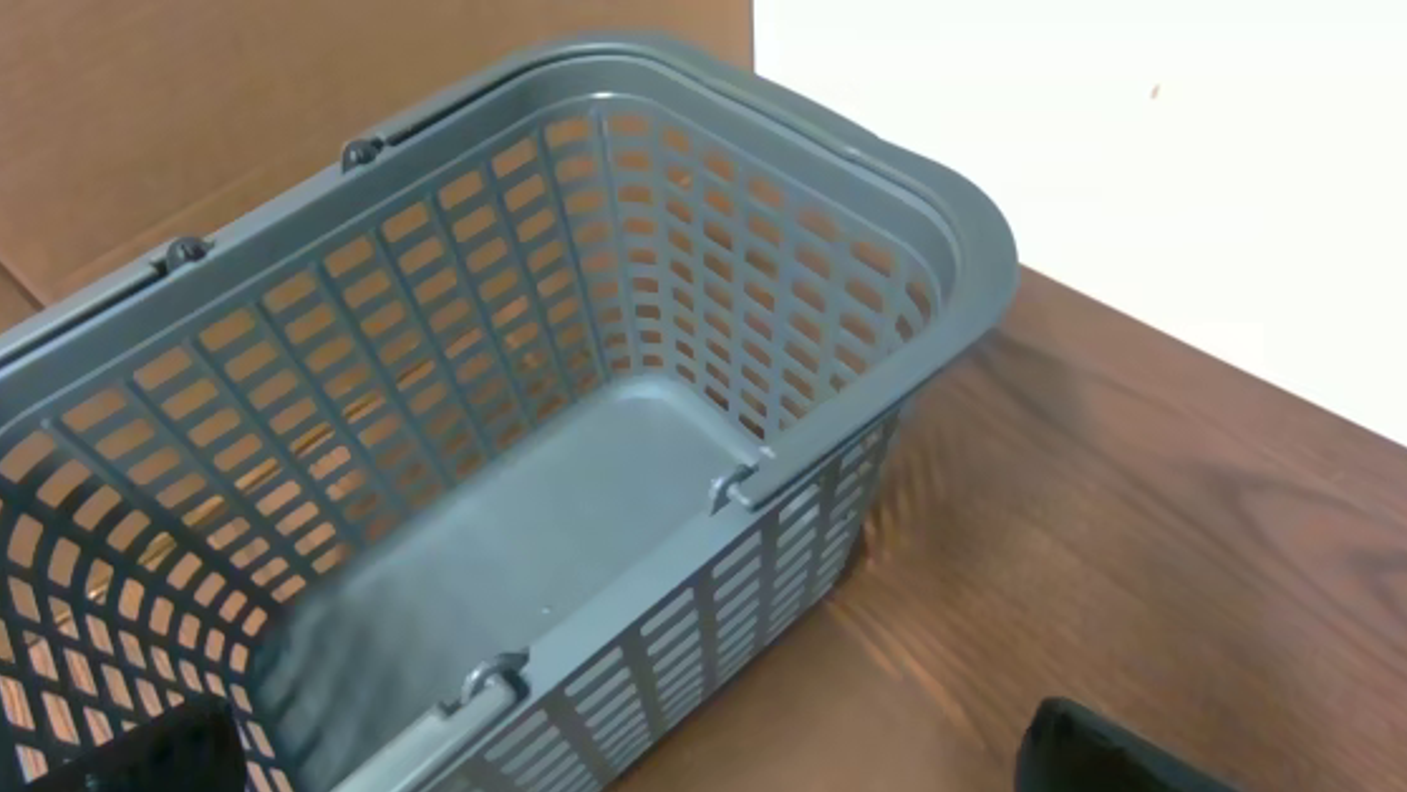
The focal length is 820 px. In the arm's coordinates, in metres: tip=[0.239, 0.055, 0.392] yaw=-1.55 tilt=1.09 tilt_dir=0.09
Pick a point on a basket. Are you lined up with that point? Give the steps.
Basket: pixel (919, 187)
Spot straight below the gripper: below the picture
Gap right in the picture: about 0.107 m
Gap up in the picture: about 0.259 m
Picture right, in the arm's axes = (cos(yaw), sin(yaw)) = (cos(-1.55), sin(-1.55)) = (0.021, -1.000)
Picture up, in the arm's axes = (-sin(yaw), cos(yaw)) = (1.000, 0.021)
Move = gap right * picture right + gap up * picture up = 0.107 * (0.021, -1.000) + 0.259 * (1.000, 0.021) = (0.261, -0.102) m
New position = tip + move = (0.239, 0.055) + (0.261, -0.102) = (0.500, -0.047) m
Distance to move = sqrt(0.261^2 + (-0.102)^2) = 0.280 m
Lined up (within 0.02 m)? 0.280 >= 0.02, so no
